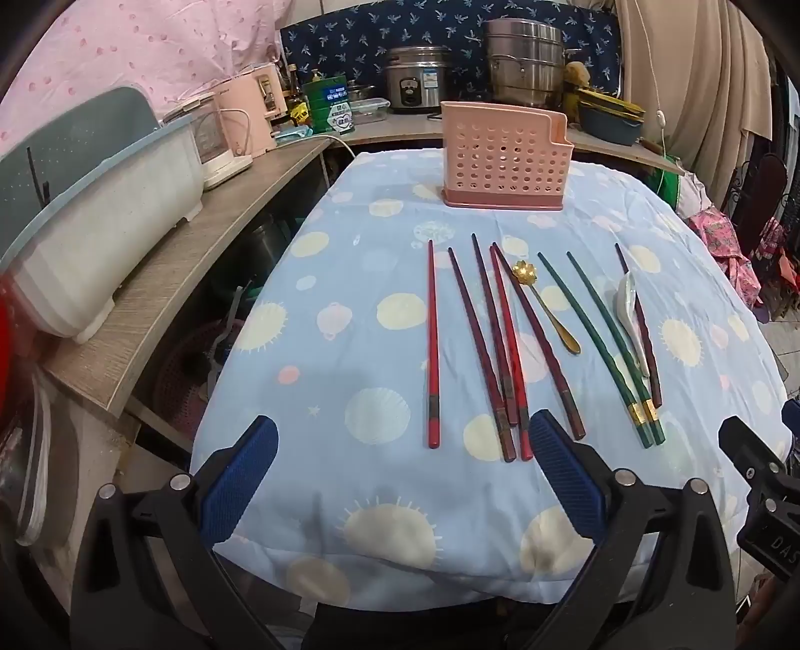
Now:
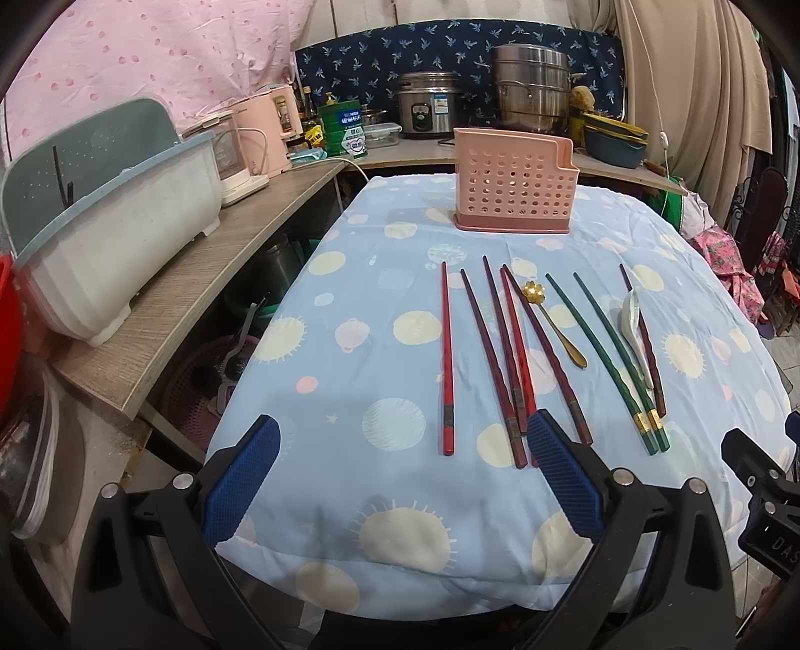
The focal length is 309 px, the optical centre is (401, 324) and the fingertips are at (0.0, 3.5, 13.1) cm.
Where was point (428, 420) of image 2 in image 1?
[413, 411]
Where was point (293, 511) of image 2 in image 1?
[281, 506]
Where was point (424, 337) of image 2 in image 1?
[408, 322]
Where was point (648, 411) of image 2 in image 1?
[643, 401]
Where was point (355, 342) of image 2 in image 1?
[337, 328]
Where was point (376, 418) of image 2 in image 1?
[359, 410]
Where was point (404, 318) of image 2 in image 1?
[388, 301]
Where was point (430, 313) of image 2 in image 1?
[415, 296]
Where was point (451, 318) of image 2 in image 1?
[437, 300]
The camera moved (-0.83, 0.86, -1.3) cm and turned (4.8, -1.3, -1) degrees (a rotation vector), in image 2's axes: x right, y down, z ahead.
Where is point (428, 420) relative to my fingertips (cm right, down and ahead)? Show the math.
Same point in image 1: (413, 411)
Lens distortion: too large to triangulate
Depth: about 22.7 cm
Right of the camera: about 2.1 cm
Down from the camera: about 7.3 cm
Offset = (right, down, depth) - fingertips = (2.1, 7.3, 22.7) - (0.0, 3.5, 13.1) = (2.1, 3.8, 9.6) cm
Is that point where the fingertips would close? no
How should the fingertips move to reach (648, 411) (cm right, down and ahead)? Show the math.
Same point in image 1: (643, 401)
Lens distortion: too large to triangulate
Depth: about 19.6 cm
Right of the camera: about 21.5 cm
Down from the camera: about 7.6 cm
Offset = (right, down, depth) - fingertips = (21.5, 7.6, 19.6) - (0.0, 3.5, 13.1) = (21.5, 4.1, 6.5) cm
Is that point where the fingertips would close? no
